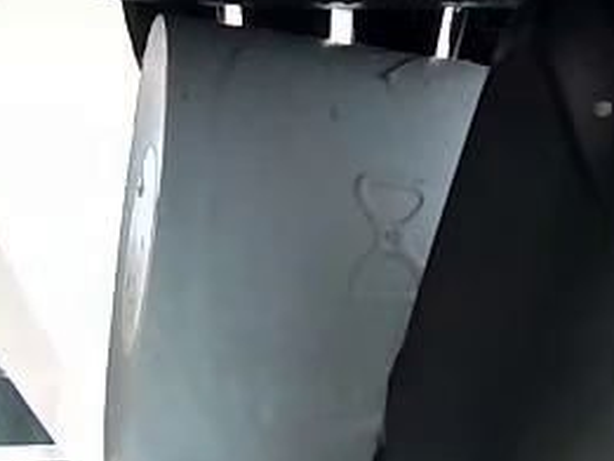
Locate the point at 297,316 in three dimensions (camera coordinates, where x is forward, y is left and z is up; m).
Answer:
(0.080, 0.001, -0.010)

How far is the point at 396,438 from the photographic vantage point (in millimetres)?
66

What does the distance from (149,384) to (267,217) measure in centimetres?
2.3

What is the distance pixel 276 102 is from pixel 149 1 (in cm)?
2.1

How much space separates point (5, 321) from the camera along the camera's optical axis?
0.450 m

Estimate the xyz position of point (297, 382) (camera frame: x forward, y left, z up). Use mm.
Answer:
(80, 1, -17)

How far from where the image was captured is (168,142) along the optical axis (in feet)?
0.252

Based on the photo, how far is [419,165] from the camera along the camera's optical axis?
0.081 meters

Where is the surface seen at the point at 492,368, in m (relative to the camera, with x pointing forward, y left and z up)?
(0.054, -0.015, -0.011)

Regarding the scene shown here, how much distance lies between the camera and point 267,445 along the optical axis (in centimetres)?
8.1

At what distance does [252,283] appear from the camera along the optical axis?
7.9 cm

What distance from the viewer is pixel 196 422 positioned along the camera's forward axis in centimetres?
8.1

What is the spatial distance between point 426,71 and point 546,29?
38 millimetres

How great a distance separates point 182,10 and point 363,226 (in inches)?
1.39

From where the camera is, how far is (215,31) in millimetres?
82

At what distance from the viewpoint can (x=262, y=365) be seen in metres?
0.080

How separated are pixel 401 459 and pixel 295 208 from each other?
0.029 m

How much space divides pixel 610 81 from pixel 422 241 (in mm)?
38
